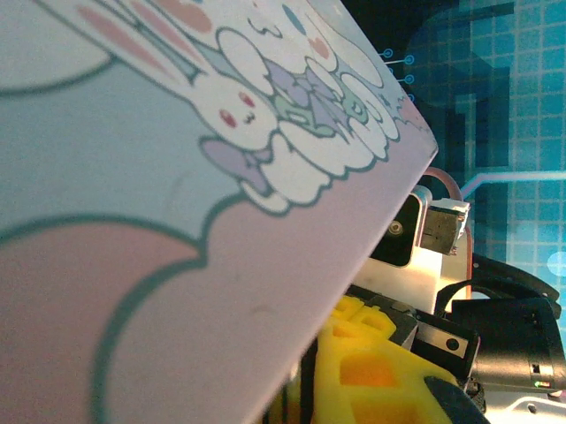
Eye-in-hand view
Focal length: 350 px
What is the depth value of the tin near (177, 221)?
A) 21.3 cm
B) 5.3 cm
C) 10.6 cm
B
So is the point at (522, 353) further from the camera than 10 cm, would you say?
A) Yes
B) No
A
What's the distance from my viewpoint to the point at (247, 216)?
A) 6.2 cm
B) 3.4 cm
A
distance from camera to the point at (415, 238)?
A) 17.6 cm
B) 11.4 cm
A
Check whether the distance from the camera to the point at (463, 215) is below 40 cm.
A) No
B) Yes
B
